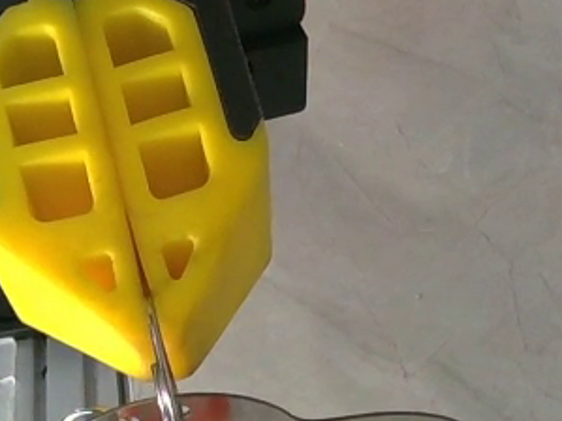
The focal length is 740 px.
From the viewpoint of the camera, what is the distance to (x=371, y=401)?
15.88 inches

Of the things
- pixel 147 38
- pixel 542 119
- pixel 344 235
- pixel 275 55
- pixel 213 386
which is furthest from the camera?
pixel 542 119

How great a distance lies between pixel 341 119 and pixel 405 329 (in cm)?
18.6

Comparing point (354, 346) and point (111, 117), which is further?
point (354, 346)

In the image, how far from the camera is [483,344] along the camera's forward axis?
0.427 metres

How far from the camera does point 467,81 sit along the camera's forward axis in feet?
1.909

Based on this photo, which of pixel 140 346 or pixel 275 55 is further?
pixel 275 55

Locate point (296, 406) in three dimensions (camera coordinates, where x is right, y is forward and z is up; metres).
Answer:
(0.007, 0.402, -0.105)

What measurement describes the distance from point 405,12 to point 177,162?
570 mm

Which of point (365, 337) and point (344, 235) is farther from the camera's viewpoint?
point (344, 235)

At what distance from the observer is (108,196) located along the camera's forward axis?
0.111 meters

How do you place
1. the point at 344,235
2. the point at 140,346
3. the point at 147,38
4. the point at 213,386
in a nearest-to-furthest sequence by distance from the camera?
the point at 140,346 < the point at 147,38 < the point at 213,386 < the point at 344,235

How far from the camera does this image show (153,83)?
120 mm

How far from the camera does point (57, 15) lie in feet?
0.400

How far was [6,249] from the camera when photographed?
10.6 centimetres

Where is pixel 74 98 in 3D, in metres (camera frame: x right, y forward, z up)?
(-0.033, 0.116, 0.018)

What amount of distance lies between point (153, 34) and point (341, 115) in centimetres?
44.1

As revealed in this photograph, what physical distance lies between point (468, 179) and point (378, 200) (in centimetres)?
6.2

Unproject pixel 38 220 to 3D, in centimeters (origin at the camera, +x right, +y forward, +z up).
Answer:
(-3.7, 10.9, -0.2)

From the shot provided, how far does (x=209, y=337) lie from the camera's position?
4.51 inches

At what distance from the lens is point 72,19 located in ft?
0.403

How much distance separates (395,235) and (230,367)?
5.44 inches

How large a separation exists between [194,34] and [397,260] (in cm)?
35.9
